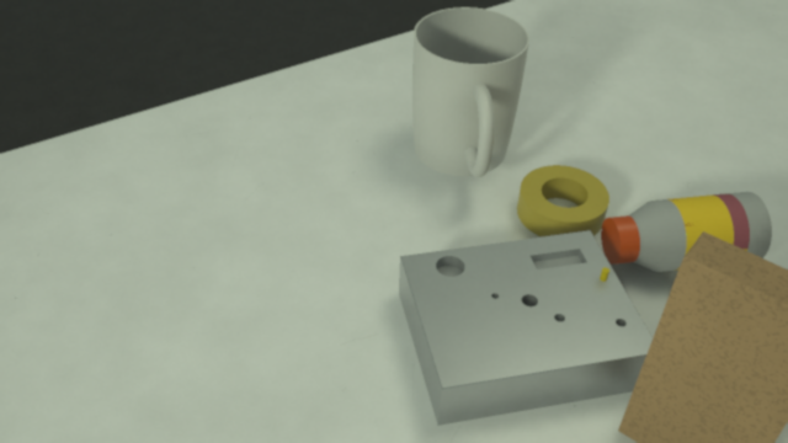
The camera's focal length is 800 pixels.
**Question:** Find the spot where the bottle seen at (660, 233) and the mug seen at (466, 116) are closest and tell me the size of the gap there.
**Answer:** 3.3 in

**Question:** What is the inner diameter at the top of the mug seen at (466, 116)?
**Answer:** 3.0 in

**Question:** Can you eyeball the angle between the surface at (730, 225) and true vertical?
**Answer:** 50°

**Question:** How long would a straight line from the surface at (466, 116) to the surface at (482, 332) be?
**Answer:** 6.9 in

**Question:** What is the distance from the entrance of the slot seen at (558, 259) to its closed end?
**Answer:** 0.2 in

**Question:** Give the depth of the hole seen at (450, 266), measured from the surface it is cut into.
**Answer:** 0.3 in

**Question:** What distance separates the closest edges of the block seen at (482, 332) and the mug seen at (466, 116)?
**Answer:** 2.5 in

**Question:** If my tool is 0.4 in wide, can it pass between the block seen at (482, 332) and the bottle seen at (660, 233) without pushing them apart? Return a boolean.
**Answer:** true

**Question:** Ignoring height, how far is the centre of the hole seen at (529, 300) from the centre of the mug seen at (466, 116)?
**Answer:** 7.5 in

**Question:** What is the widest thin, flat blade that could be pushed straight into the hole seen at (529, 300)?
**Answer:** 0.4 in

